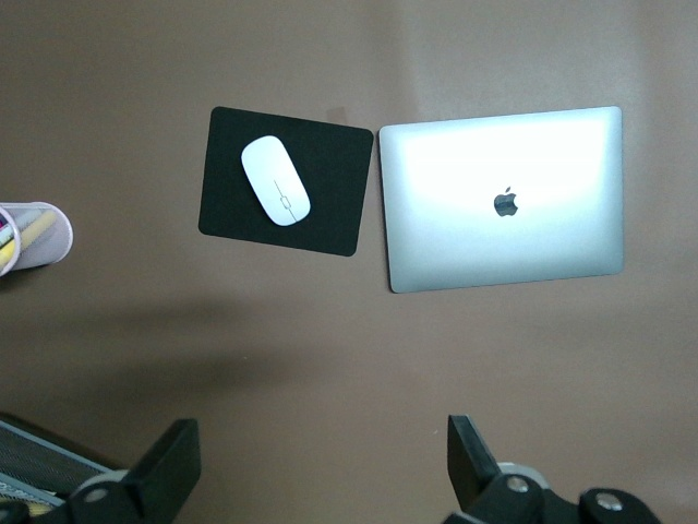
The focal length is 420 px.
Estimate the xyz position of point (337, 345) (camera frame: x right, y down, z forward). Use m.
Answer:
(-0.020, 0.105, 0.563)

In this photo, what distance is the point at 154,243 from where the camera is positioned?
54.6 centimetres

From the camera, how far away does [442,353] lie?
1.849 feet

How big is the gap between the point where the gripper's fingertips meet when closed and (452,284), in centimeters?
40.9

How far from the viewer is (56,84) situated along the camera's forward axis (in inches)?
20.52

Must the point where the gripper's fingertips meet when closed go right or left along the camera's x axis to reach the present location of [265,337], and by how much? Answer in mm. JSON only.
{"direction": "left", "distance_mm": 105}

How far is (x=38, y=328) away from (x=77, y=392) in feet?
0.331

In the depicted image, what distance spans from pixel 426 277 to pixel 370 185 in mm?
139

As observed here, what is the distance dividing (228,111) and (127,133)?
13.2 centimetres

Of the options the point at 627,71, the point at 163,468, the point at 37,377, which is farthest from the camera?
the point at 37,377

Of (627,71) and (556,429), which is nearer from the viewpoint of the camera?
(627,71)

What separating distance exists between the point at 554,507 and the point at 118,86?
61.0 cm

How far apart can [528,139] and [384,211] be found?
0.655 ft

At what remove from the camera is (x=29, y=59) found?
1.698 ft

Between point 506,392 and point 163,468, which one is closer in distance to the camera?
point 163,468

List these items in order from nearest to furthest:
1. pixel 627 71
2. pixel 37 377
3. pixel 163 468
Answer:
pixel 163 468 → pixel 627 71 → pixel 37 377

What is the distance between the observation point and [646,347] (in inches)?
22.13

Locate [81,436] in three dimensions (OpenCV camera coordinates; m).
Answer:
(-0.375, 0.234, 0.579)

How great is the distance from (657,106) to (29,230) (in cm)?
77.3

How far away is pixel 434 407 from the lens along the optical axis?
0.573 metres

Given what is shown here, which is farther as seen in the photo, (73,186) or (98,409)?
(98,409)

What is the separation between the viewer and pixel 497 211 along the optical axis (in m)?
0.534

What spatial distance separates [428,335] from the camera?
56.1cm

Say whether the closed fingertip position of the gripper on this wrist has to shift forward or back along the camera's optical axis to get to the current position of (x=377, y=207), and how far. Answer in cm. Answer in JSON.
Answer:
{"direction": "forward", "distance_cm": 37.5}

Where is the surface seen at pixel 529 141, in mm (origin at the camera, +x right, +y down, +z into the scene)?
(221, -156, 524)

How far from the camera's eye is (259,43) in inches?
20.26

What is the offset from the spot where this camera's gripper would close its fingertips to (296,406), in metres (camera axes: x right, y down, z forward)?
(-0.066, 0.128, 0.409)
